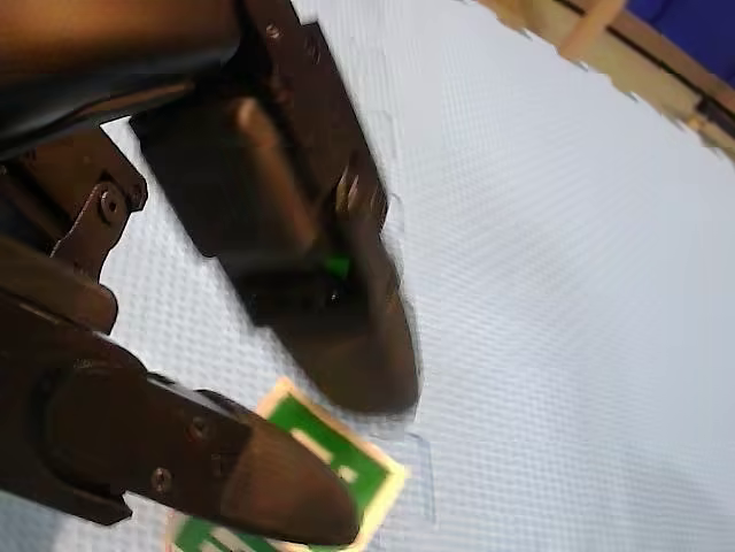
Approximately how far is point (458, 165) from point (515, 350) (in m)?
0.10

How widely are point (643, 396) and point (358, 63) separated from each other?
0.21 m

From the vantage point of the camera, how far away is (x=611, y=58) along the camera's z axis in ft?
7.47

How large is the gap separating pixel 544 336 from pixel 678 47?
2637 millimetres

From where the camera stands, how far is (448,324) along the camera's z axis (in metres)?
0.30

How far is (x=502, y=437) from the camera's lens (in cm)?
28.1

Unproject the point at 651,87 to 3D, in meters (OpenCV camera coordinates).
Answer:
(1.123, -0.760, 2.341)

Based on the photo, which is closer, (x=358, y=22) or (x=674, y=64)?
(x=358, y=22)

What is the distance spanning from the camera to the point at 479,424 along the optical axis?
0.28 m

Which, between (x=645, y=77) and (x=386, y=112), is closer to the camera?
(x=386, y=112)

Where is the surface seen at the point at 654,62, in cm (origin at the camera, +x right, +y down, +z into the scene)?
(123.0, -92.0, 250.8)

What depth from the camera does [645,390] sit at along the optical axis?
0.35m

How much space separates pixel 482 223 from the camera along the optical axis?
350 mm

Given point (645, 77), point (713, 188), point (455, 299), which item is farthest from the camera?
point (645, 77)

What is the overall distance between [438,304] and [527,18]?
2066 mm

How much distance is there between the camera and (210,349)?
9.46 inches

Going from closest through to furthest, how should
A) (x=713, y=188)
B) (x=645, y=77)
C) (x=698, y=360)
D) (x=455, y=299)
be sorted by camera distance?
1. (x=455, y=299)
2. (x=698, y=360)
3. (x=713, y=188)
4. (x=645, y=77)

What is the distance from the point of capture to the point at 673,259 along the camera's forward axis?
43.9cm

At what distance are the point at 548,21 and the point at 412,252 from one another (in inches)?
84.86

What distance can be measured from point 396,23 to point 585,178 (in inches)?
5.58

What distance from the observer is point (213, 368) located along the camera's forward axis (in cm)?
23.7

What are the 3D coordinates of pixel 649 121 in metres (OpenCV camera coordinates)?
(0.257, -0.149, 0.549)

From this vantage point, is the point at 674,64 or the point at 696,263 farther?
the point at 674,64
